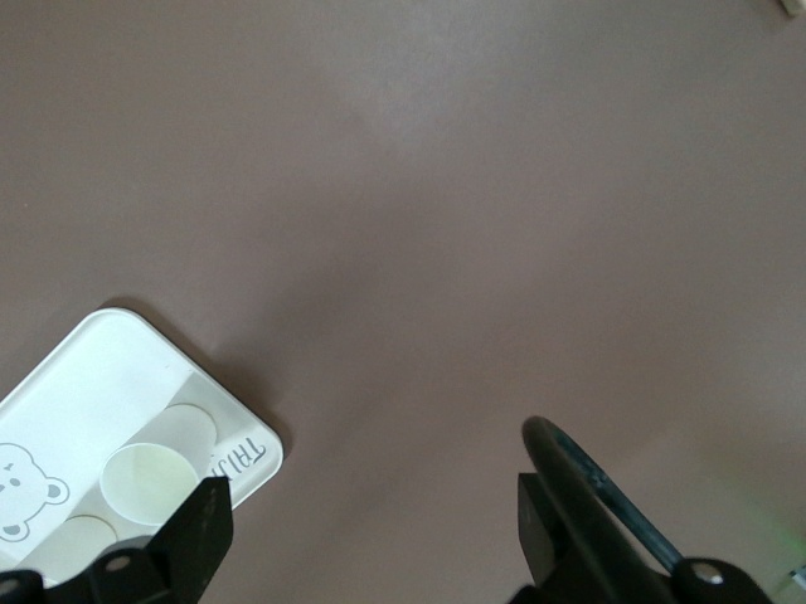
How far are the fingers' ends from the tray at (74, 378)?
A) 394 millimeters
B) 807 millimeters
A
From the wrist camera, does the cup show up left or right of the gripper?
A) right
B) left
B
Along the tool's pointing axis, how far past the tip is the cup?
A) 213 millimeters
B) 106 millimeters
A
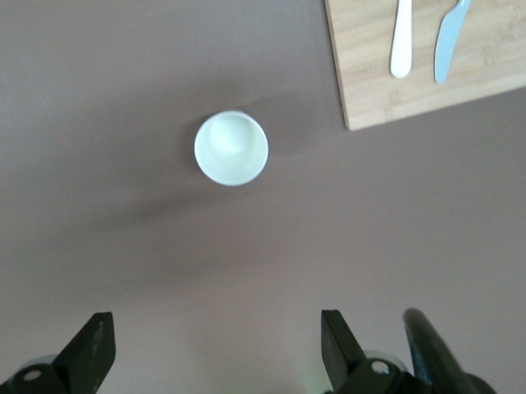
How far are the fingers' ends from the upright cup at (231, 147)?
A) 300 millimeters
B) 582 millimeters
C) 2188 millimeters
D) 1129 millimeters
A
